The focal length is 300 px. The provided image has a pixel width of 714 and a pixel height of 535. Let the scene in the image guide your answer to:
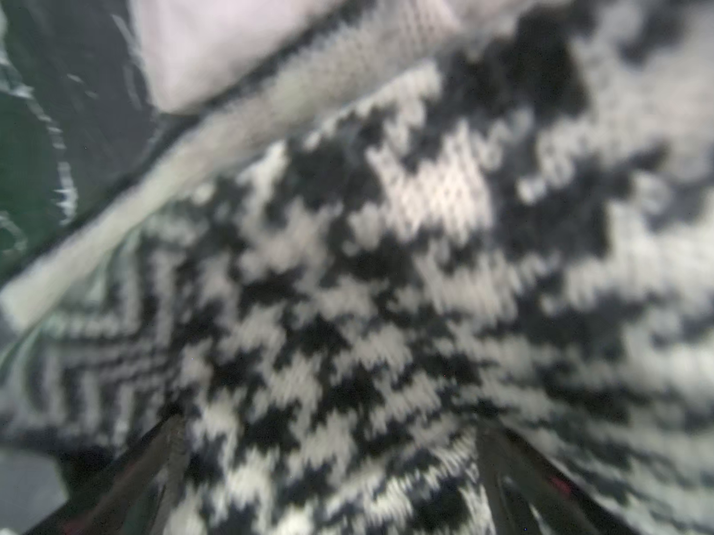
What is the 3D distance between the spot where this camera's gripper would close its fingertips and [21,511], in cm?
13.8

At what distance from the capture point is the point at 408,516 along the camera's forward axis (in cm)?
10.3

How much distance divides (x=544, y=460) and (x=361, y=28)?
0.115m

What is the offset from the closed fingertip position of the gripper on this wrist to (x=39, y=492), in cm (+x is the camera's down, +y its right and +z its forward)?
(3.6, -12.0, 1.5)

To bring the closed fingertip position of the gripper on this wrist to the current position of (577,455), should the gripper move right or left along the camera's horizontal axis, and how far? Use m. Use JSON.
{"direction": "right", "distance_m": 0.074}

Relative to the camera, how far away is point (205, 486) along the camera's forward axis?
0.317 feet

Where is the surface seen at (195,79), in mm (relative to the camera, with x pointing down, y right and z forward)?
(-50, -46, 81)

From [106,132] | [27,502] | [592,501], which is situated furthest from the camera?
[27,502]

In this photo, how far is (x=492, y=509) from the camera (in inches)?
3.67

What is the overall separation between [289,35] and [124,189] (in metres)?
0.069

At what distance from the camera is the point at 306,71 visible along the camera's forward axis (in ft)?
0.276

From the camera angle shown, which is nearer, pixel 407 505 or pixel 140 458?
pixel 140 458

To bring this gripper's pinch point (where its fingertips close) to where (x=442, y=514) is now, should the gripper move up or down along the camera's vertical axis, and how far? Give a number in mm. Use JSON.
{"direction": "down", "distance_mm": 28}

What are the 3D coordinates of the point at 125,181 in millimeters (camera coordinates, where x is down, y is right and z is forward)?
(-26, -76, 92)

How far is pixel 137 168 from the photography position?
9.1 cm

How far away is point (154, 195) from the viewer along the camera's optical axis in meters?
0.092

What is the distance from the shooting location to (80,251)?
95 millimetres

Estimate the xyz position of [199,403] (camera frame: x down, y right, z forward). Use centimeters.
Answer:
(4.3, -5.4, 9.8)

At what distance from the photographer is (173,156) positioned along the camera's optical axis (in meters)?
0.090

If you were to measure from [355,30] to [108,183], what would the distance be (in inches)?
3.50

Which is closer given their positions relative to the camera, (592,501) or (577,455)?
(592,501)

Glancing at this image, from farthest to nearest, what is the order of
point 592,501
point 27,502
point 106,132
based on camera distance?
point 27,502, point 106,132, point 592,501

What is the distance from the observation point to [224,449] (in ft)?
0.321

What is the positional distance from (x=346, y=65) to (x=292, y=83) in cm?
1.6
